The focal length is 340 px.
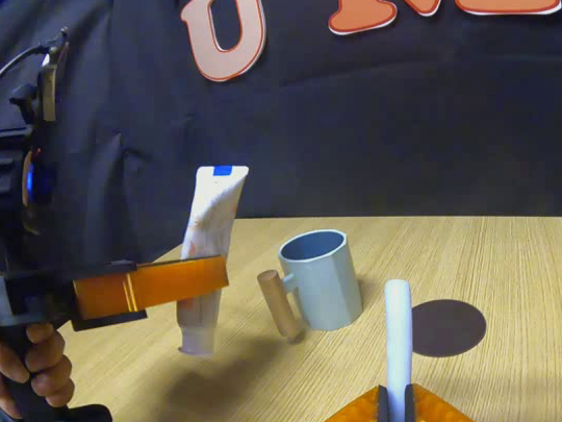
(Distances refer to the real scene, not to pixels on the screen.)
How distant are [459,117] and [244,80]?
0.412 m

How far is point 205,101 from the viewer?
0.701 metres

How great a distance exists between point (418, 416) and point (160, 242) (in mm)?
918

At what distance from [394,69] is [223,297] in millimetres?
486

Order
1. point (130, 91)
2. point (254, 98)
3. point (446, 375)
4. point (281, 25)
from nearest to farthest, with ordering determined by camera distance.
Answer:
point (446, 375) < point (281, 25) < point (254, 98) < point (130, 91)

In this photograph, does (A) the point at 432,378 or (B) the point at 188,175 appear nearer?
(A) the point at 432,378

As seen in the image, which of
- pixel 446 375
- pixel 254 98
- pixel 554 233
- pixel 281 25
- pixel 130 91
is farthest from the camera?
pixel 130 91

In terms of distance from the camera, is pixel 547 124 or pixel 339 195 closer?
pixel 547 124

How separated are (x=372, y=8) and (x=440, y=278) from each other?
1.545 ft

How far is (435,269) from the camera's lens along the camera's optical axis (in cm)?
41.3

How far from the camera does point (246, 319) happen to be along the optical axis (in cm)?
44.7

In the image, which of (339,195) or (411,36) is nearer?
(411,36)

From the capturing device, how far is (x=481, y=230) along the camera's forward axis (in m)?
0.463

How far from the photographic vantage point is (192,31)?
64.9 cm

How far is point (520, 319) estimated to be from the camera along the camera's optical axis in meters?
0.267

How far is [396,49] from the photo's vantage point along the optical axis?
0.431 metres

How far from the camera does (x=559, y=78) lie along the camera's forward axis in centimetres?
30.3

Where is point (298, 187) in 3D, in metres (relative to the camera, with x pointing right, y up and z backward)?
(0.033, 0.054, -0.664)

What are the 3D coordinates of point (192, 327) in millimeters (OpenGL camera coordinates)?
(-85, -110, -272)

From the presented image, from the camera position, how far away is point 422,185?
51.8 centimetres

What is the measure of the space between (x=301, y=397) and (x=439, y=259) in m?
0.294

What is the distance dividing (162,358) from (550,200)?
64.9cm

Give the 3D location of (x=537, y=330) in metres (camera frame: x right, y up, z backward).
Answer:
(0.254, -0.139, -0.243)
